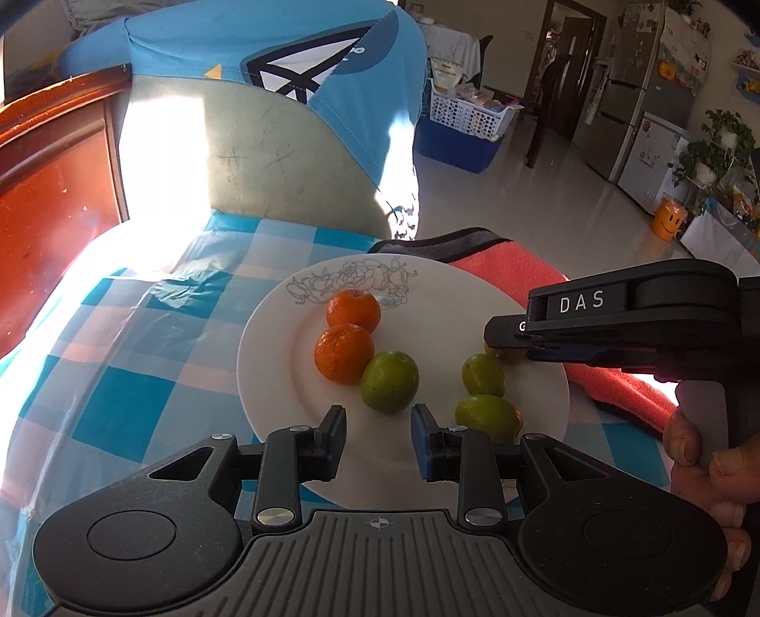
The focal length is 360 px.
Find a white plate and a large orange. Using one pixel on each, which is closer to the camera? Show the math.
White plate: pixel (436, 307), depth ≈ 25.7 cm
Large orange: pixel (344, 350), depth ≈ 18.6 cm
Depths: 18.6 < 25.7
Answer: large orange
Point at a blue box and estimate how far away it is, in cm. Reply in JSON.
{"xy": [439, 142], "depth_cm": 152.2}
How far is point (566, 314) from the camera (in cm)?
12.0
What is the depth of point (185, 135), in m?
0.27
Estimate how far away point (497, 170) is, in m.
1.69
